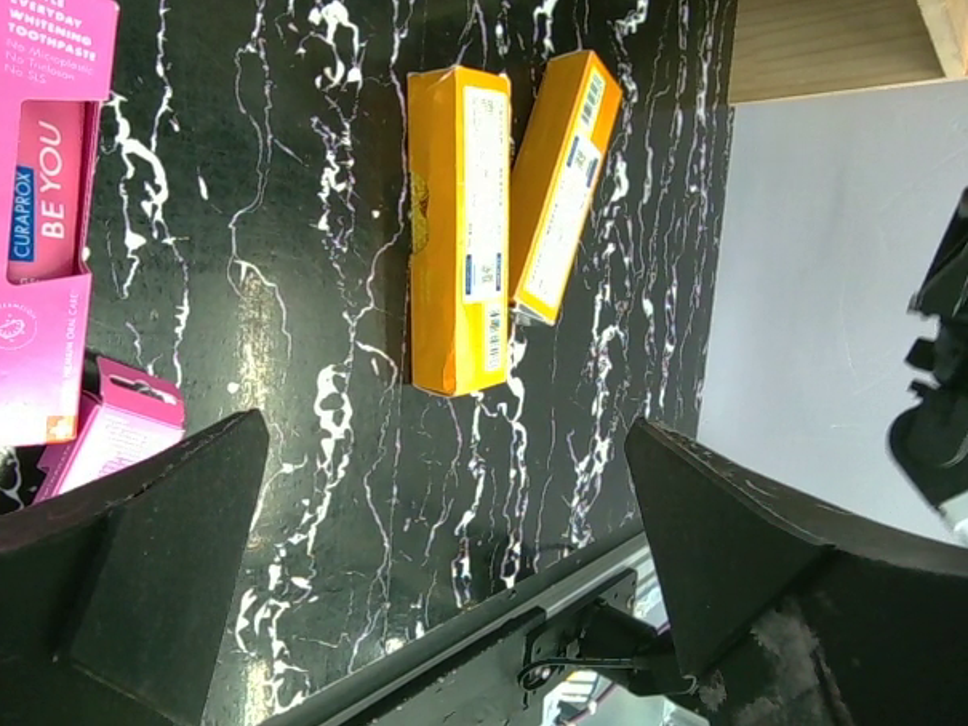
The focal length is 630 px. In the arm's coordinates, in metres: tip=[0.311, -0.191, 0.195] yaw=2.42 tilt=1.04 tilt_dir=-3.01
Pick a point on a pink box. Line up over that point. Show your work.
Pink box: at (42, 29)
Where the gripper would land: (137, 347)
Offset right in the picture ≈ -0.036 m
Offset up in the picture ≈ 0.114 m
Picture right, in the arm's axes = (cos(yaw), sin(yaw)) = (cos(2.42), sin(2.42)) = (-0.751, 0.661)
Picture up, in the arm's axes = (-sin(yaw), cos(yaw)) = (-0.661, -0.751)
Move = offset right × picture right + offset up × picture up = -0.036 × (-0.751, 0.661) + 0.114 × (-0.661, -0.751) = (-0.048, -0.109) m
New position = tip + move = (0.311, -0.191) + (-0.048, -0.109) = (0.263, -0.300) m
Length of the move = √((-0.048)² + (-0.109)²) = 0.119 m
Lined up before the move (within 0.02 m)? 0.119 ≥ 0.02, so no
